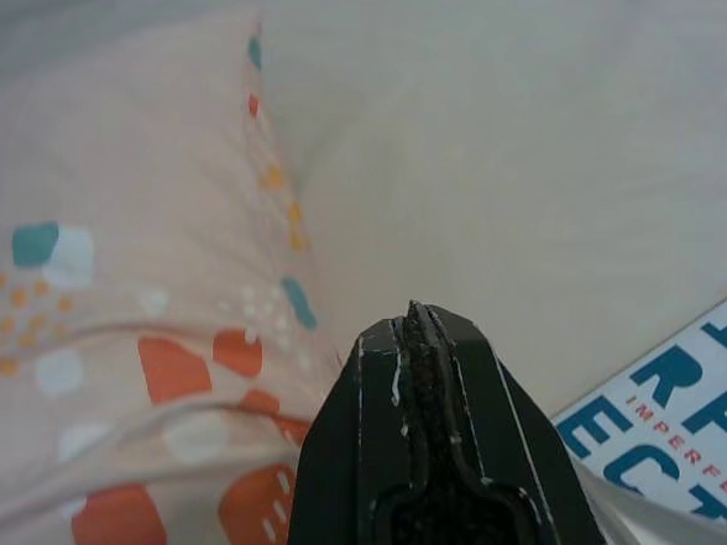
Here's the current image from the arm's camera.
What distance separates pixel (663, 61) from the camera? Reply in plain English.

Maybe 17.5 inches.

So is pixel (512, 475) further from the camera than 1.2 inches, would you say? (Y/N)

Y

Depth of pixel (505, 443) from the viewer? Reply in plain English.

Roughly 2.5 inches.

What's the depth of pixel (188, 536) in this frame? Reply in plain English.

About 6.5 inches from the camera.

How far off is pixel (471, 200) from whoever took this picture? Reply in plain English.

Approximately 15.4 inches.

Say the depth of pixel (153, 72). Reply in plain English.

I'd estimate 12.7 inches.

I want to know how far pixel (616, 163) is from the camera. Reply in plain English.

15.4 inches from the camera.

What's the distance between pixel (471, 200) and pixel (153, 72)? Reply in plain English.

It comes to 9.6 inches.

